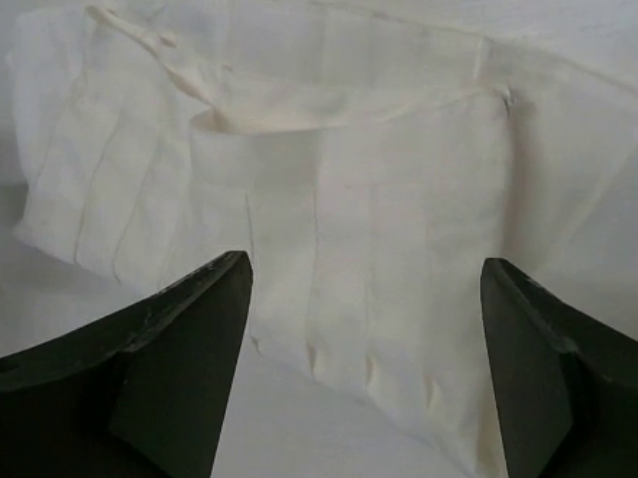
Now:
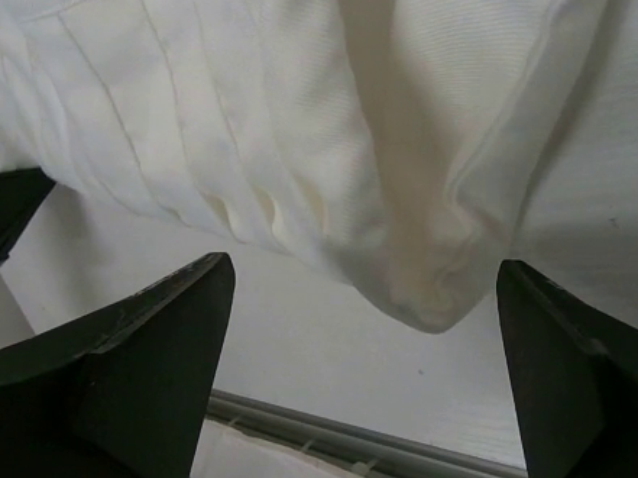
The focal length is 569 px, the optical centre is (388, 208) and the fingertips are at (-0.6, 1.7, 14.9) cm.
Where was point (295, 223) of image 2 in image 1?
[395, 390]
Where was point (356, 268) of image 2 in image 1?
[449, 444]
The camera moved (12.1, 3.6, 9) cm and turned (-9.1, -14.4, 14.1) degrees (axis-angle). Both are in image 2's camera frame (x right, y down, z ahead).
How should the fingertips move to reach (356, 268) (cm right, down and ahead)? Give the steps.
Match in image 1: (449, 444)
Lens distortion: small
Corrected for the turn = (449, 444) rotated by (9.1, 14.4, -14.1) degrees = (640, 317)
Disparity in x = 640 − 356 = 284 px
Pixels from centre = 640 − 388 = 252 px
Depth = (focal length × move right − pixels from centre × move ahead) / disparity = (569 × 12.1 − 252 × 9) / 284 = (6884.9 − 2268) / 284 = 4616.9 / 284 = 16.3 cm
Right of the camera = (x − centre x) × depth / focal length = (356 − 388) × 16.3 / 569 = -0.9 cm
Down from the camera = (y − centre y) × depth / focal length = (268 − 208) × 16.3 / 569 = 1.7 cm
Offset = (right, down, depth) − fingertips = (-0.9, 1.7, 16.3) − (-0.6, 1.7, 14.9) = (-0.3, 0.0, 1.4) cm
Between the fingers? maybe
